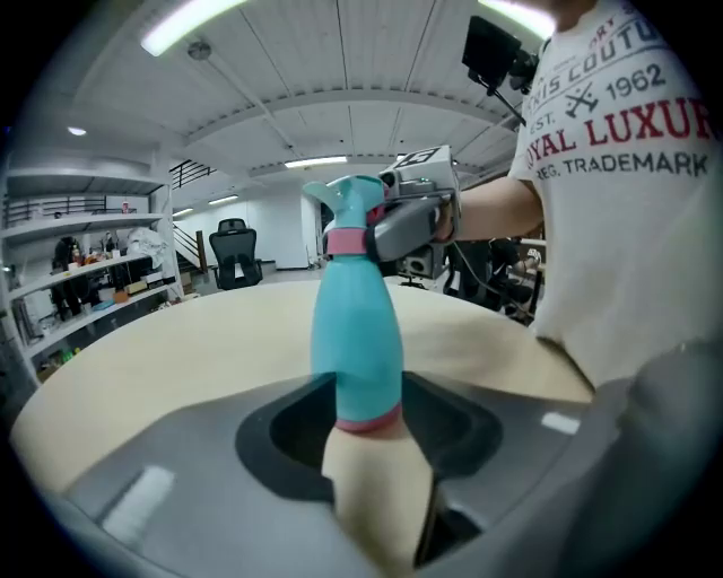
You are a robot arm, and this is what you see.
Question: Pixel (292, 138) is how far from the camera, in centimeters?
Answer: Estimated at 231.0cm.

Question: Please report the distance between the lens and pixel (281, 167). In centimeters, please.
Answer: I'd say 327.2cm.

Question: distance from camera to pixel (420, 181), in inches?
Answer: Estimated at 6.4in.

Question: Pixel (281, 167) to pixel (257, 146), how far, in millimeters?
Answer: They're about 981mm apart.

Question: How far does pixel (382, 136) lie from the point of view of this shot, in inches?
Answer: Looks like 97.1in.

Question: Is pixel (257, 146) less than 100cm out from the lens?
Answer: No.

